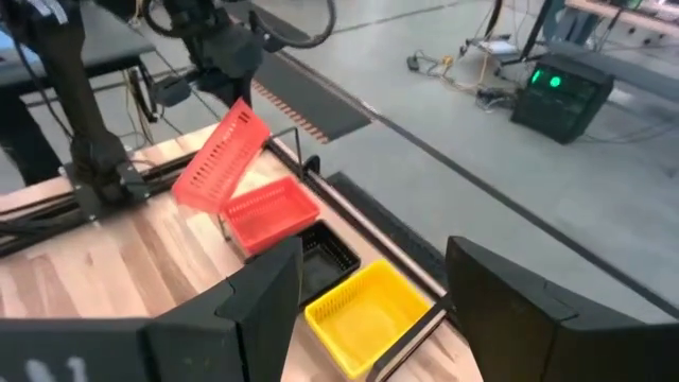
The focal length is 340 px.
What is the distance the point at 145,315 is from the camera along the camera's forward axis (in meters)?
0.583

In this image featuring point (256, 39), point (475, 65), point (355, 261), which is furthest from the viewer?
point (475, 65)

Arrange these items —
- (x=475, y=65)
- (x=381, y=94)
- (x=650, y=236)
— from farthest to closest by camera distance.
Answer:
(x=475, y=65) → (x=381, y=94) → (x=650, y=236)

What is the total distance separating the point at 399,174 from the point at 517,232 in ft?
2.573

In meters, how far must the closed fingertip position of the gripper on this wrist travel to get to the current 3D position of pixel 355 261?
0.480

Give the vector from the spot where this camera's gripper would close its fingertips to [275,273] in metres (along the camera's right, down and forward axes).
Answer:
(-0.026, -0.001, -0.033)

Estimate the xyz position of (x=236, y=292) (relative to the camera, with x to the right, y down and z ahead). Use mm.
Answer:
(-22, 20, 68)

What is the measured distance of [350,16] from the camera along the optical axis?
448.7 cm

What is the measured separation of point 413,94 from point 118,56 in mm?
2525

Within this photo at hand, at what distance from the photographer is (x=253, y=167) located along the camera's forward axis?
0.866 m

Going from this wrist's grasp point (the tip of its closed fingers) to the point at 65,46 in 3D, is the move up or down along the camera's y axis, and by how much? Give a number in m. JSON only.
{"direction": "up", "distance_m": 0.234}

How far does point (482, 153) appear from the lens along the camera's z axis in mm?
2496

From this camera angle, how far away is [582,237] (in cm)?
197.8

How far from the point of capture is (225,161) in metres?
0.454

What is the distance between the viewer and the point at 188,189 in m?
0.429

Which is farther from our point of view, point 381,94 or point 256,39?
point 381,94

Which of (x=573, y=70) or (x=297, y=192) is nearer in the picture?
(x=297, y=192)

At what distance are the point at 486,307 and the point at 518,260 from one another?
1984 millimetres

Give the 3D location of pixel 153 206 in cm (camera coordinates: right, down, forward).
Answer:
(-42.6, 3.0, 75.4)

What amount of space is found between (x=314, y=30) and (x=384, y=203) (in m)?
2.926

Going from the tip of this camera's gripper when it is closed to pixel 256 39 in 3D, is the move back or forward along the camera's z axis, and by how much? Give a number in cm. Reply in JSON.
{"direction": "forward", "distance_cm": 27.8}

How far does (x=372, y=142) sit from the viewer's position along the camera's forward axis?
2.506 m

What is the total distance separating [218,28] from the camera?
390 mm

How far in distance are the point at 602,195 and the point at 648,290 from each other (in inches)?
28.06

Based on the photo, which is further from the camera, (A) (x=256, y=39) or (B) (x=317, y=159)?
(B) (x=317, y=159)

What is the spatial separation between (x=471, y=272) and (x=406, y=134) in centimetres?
261.8

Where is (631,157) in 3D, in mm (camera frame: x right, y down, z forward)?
(2203, -273, 2587)
